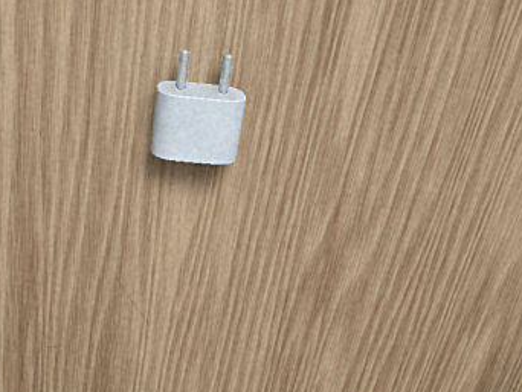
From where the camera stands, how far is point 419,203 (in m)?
0.363

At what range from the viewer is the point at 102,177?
1.076 feet

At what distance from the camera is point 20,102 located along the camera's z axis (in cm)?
30.6

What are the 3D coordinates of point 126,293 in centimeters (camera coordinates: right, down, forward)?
(-7.2, 5.2, 35.8)

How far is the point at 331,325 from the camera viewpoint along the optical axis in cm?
38.8

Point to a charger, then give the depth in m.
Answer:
(197, 118), 0.298 m

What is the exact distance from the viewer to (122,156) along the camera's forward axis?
32.5 cm

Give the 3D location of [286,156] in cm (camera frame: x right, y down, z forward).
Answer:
(1.2, -1.9, 33.9)

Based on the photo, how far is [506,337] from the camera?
411 mm

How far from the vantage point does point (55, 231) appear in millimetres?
336

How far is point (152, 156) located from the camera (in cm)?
32.8
